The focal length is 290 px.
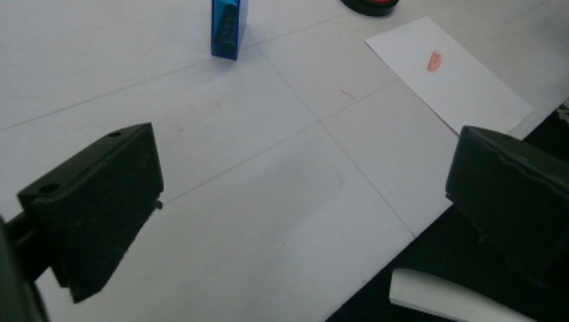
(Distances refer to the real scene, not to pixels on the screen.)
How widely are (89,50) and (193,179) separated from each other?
0.132 m

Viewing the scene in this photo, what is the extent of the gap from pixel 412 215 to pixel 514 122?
0.530 ft

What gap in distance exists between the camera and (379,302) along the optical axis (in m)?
0.175

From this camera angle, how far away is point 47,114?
18.4cm

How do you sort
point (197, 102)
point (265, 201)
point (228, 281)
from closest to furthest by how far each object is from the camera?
point (228, 281)
point (265, 201)
point (197, 102)

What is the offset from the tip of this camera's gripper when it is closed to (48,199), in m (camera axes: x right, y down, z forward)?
(-0.048, 0.012, -0.055)

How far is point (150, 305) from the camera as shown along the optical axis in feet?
0.484

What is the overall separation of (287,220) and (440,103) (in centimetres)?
18.4

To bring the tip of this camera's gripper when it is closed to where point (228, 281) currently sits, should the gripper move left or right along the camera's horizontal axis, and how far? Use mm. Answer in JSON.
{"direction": "left", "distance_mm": 35}

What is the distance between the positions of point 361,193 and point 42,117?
0.214 meters

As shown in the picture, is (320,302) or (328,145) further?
(328,145)

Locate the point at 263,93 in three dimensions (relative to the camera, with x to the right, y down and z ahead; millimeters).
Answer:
(-16, -53, 228)

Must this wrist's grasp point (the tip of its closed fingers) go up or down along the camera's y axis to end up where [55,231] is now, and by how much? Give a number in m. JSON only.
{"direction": "down", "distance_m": 0.018}

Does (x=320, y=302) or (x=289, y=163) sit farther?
(x=289, y=163)

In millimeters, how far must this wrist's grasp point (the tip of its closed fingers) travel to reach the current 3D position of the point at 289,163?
96

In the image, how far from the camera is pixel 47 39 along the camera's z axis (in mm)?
211

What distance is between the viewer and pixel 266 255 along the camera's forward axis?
17.1 centimetres

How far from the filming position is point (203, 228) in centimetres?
17.1

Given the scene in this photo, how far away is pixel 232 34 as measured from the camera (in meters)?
0.220

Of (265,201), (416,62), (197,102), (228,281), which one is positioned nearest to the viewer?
(228,281)

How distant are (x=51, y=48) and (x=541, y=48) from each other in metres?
0.490

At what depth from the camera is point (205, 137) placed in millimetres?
200

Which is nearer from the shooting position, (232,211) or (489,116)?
(232,211)

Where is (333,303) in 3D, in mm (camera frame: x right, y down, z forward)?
(28, 82, 166)

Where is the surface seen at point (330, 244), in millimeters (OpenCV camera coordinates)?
(29, 52, 182)

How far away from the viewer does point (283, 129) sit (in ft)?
0.709

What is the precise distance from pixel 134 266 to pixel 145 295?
17 mm
